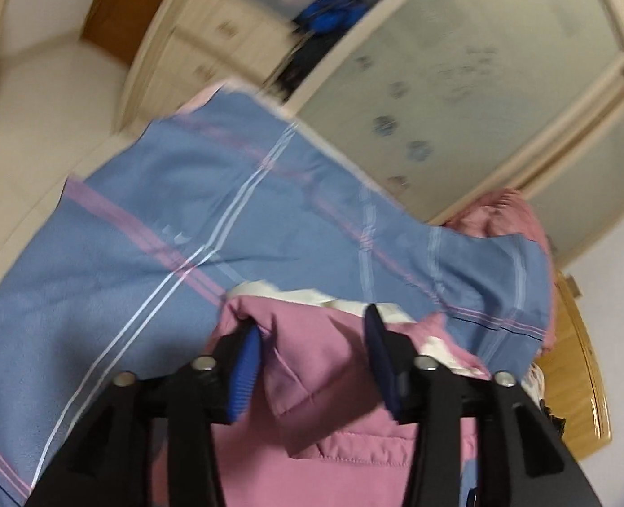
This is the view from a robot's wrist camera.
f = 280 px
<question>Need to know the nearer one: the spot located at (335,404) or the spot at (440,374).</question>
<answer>the spot at (440,374)</answer>
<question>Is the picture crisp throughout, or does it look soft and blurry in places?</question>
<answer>It looks soft and blurry in places.</answer>
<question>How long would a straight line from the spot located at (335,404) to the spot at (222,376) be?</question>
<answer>5cm</answer>
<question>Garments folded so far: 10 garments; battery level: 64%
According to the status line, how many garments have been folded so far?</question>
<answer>10 garments have been folded so far.</answer>
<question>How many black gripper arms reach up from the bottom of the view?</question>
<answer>Two black gripper arms reach up from the bottom.</answer>
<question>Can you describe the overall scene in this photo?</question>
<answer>The view looks across a bed in a bedroom, with a blue cover patterned with white and pink stripes. A black two-fingered gripper is at a pink piece of fabric in the foreground. Behind the bed are pale drawers and a wardrobe with frosted panels.</answer>
